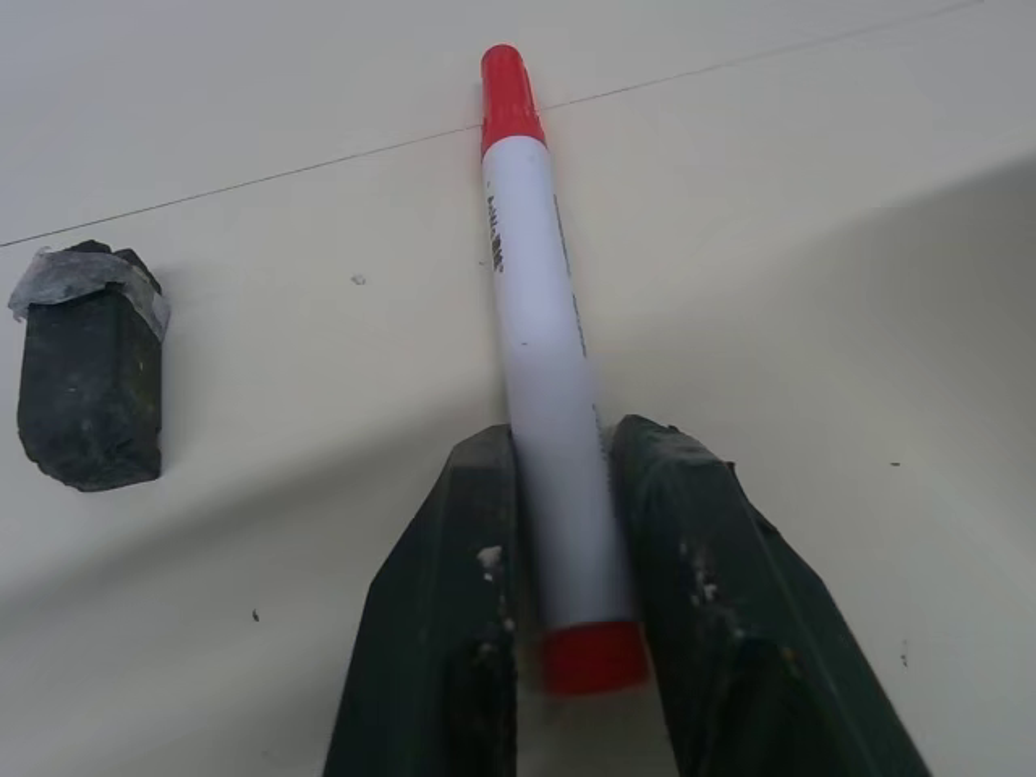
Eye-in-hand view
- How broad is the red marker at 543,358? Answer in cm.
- about 1.4 centimetres
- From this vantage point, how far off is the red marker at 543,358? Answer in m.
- about 0.104 metres
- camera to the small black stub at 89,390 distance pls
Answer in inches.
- about 3.6 inches
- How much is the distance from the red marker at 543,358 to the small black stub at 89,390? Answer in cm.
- about 6.7 centimetres
